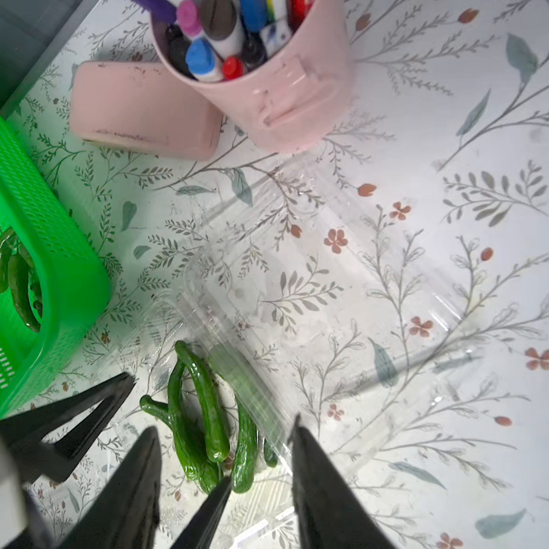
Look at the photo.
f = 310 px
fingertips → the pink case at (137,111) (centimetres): 27.0
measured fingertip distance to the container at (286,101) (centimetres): 15.5
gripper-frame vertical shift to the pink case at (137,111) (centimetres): 8.3 up
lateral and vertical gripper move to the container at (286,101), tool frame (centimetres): 3.0 right, then 8.9 up
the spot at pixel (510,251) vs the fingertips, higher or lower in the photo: higher
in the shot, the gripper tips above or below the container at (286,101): below
